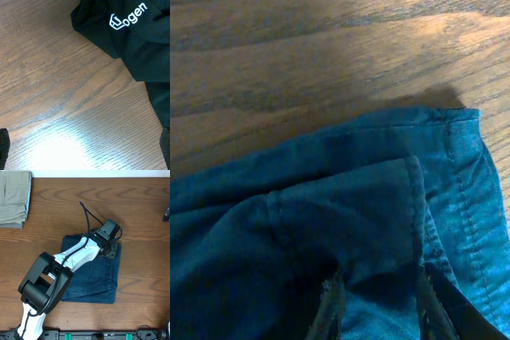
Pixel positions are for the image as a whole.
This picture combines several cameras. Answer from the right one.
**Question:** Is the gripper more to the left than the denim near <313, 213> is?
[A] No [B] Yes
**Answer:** A

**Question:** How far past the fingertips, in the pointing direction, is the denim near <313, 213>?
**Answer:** 0.3 in.

